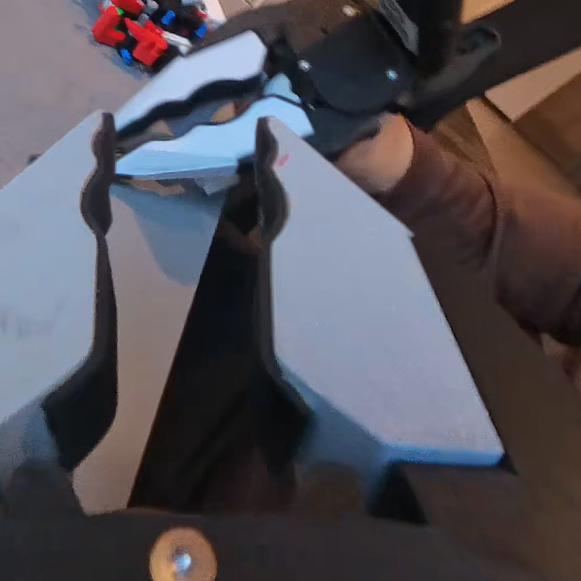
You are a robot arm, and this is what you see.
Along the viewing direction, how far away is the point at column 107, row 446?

19.4 cm

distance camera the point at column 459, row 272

9.4 cm

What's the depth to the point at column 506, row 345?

8.4 cm

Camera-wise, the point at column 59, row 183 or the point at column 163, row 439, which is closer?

the point at column 59, row 183

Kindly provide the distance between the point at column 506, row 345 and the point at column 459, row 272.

1.4 cm

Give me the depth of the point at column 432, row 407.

7.6 cm

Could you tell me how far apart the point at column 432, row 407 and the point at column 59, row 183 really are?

7.0 cm

